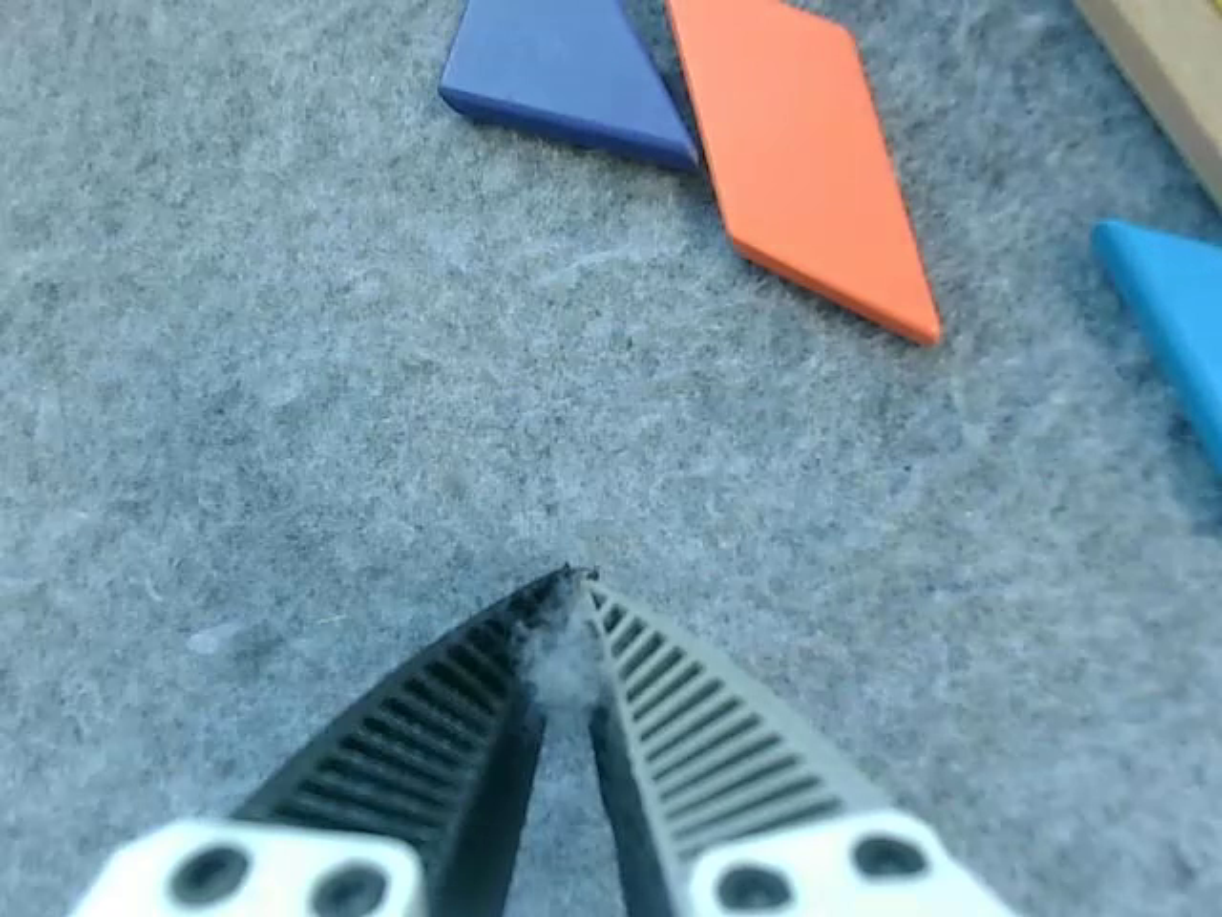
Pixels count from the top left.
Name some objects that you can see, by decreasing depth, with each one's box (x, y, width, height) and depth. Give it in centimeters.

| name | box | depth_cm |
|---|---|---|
| dark blue block | [439, 0, 260, 170] | 13.8 |
| orange parallelogram block | [666, 0, 275, 344] | 12.7 |
| dark blue block | [1094, 220, 128, 252] | 11.3 |

